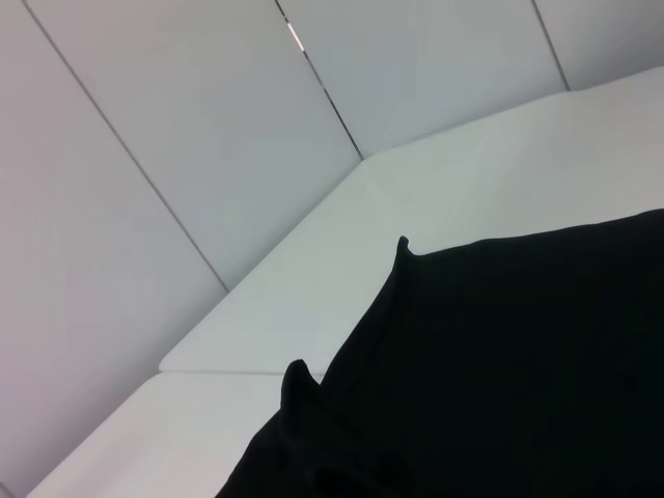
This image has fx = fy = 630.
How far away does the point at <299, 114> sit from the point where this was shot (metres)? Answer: About 1.114 m.
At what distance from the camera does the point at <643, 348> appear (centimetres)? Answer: About 41.8 cm.
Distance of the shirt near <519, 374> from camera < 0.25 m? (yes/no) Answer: No.
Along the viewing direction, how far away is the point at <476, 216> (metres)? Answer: About 0.735 m.
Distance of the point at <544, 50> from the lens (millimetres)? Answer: About 916 mm.
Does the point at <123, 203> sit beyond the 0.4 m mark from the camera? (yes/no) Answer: Yes.
